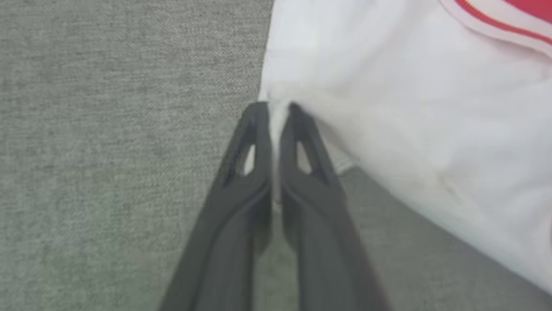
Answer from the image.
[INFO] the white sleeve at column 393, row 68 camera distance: 13.6 cm
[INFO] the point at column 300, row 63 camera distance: 13.5 cm
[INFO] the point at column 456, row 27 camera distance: 14.1 cm
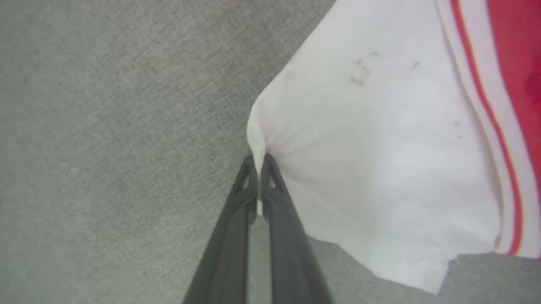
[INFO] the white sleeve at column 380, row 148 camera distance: 9.6 cm
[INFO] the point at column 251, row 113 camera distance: 9.8 cm
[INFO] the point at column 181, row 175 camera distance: 10.7 cm
